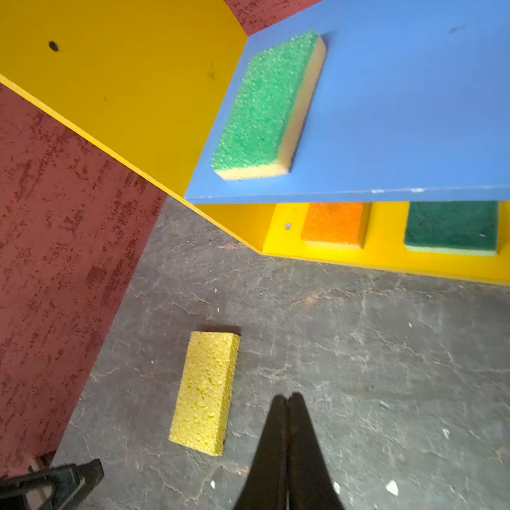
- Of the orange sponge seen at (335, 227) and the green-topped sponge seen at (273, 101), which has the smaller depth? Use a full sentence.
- Of the green-topped sponge seen at (273, 101) and the orange sponge seen at (335, 227), the one nearer the lens is the green-topped sponge.
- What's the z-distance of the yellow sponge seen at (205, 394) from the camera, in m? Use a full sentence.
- Along the camera's viewing axis, the yellow sponge seen at (205, 394) is 0.337 meters out.
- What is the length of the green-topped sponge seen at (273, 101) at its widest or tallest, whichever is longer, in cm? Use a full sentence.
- In real life, the green-topped sponge seen at (273, 101) is about 11.8 centimeters long.
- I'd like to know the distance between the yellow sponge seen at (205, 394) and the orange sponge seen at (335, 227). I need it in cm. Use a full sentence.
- From the yellow sponge seen at (205, 394) to the orange sponge seen at (335, 227) it is 23.7 centimeters.
